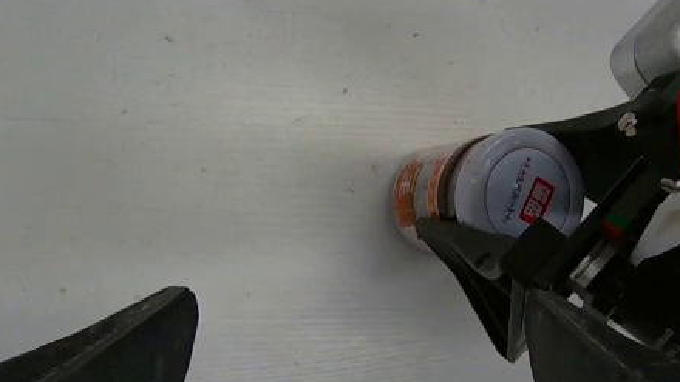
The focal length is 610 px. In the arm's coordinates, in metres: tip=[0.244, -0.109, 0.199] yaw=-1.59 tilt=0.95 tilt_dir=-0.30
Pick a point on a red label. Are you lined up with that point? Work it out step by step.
Red label: pixel (540, 195)
Spot straight below the gripper: (242, 268)
Offset right in the image ≈ 0.113 m
Offset up in the image ≈ 0.035 m
Image right, in the arm's axes = (cos(yaw), sin(yaw)) = (cos(-1.59), sin(-1.59)) = (-0.019, -1.000)
Image up, in the arm's axes = (-sin(yaw), cos(yaw)) = (1.000, -0.019)
Move = offset right × image right + offset up × image up = 0.113 × (-0.019, -1.000) + 0.035 × (1.000, -0.019) = (0.033, -0.114) m
Target = tip + move = (0.244, -0.109) + (0.033, -0.114) = (0.277, -0.223) m
Length of the move = √(0.033² + (-0.114)²) = 0.119 m
Lined up (within 0.02 m)? 0.119 ≥ 0.02, so no
